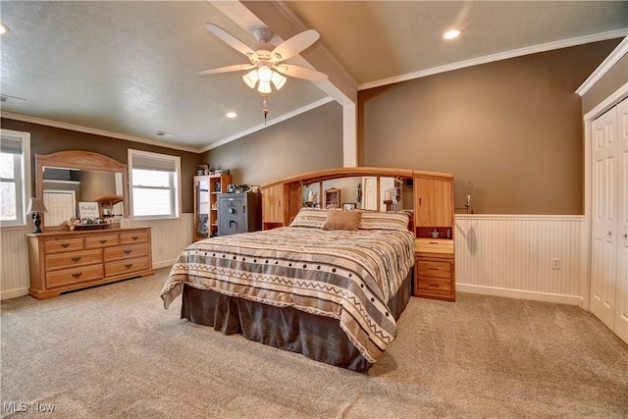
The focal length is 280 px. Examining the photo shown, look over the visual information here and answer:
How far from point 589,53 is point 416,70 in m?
1.81

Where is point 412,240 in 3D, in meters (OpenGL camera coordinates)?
(1.22, -0.39, -3.49)

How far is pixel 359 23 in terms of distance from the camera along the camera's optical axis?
2.84 m

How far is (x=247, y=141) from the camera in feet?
18.5

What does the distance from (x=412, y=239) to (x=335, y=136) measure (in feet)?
7.03

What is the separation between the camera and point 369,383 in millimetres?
1815

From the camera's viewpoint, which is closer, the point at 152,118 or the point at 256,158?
the point at 152,118

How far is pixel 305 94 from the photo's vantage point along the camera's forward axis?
440 centimetres

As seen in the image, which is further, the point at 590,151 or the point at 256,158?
the point at 256,158

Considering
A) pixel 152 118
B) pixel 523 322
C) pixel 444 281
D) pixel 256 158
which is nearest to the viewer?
pixel 523 322

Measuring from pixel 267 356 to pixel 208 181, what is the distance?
444 centimetres

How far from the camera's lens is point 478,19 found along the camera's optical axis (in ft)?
9.22

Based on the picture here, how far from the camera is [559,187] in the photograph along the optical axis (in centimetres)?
326

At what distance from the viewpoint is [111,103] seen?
12.3ft

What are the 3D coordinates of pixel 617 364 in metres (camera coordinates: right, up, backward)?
(2.14, -1.09, -1.98)

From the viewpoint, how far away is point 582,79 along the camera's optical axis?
3.14 m

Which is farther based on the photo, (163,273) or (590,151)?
(163,273)

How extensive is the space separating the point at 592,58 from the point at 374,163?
8.71 ft

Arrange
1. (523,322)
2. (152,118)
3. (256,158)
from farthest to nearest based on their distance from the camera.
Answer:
(256,158) → (152,118) → (523,322)

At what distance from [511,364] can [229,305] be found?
2247 mm

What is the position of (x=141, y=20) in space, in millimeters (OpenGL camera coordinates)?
(-1482, 1630, -2422)

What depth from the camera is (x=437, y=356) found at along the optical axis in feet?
6.97

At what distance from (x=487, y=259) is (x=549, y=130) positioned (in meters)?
1.68
